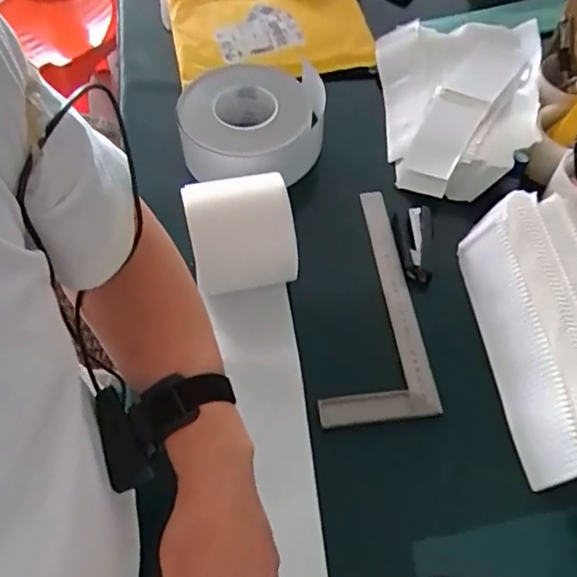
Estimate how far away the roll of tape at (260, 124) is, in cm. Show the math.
Endpoints: (178, 124), (323, 124)
Real size ≈ 19.6 cm
Size in the image = 323 − 178 = 145 px
Focal length ≈ 570 px
Depth = focal length × real size / size in the image = 570 × 19.6 / 145 = 77.0 cm
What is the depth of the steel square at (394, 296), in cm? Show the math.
Endpoints: (362, 193), (390, 421)
Real size ≈ 26.4 cm
Size in the image = √((390 − 362)² + (421 − 193)²) = 230 px
Depth = focal length × real size / size in the image = 570 × 26.4 / 230 = 65.4 cm
